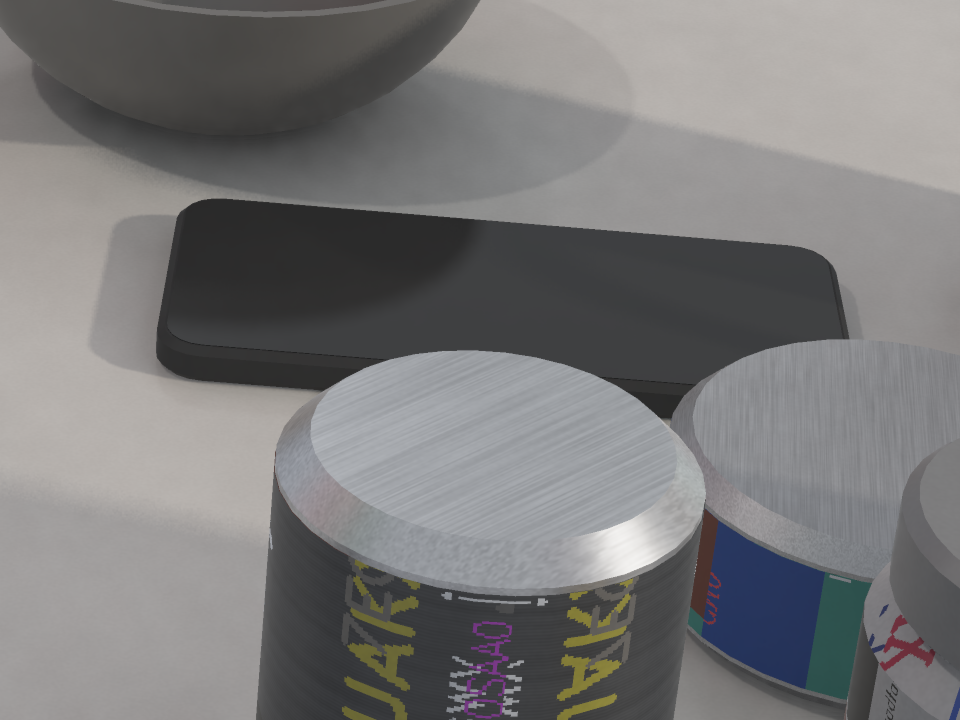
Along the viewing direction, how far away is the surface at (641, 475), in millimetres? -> 400 millimetres
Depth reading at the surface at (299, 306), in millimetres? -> 693 millimetres
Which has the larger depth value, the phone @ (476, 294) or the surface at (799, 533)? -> the phone @ (476, 294)
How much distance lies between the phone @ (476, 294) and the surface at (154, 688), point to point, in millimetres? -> 152 millimetres
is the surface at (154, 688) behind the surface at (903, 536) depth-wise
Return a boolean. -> true
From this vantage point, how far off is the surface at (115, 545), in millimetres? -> 622 millimetres
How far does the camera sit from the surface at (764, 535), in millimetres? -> 586 millimetres
